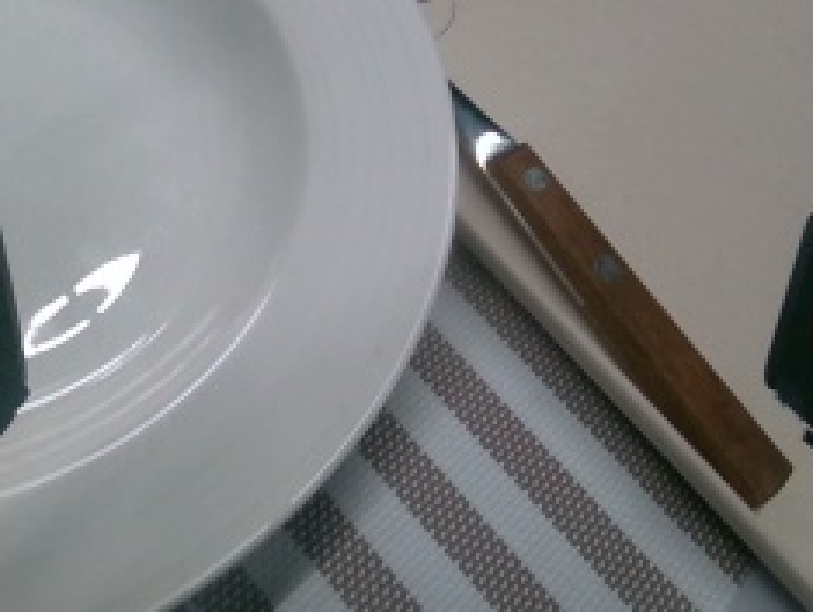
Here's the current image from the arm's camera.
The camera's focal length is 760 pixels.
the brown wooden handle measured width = 1.5 cm
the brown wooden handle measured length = 9.8 cm
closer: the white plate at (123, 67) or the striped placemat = The striped placemat
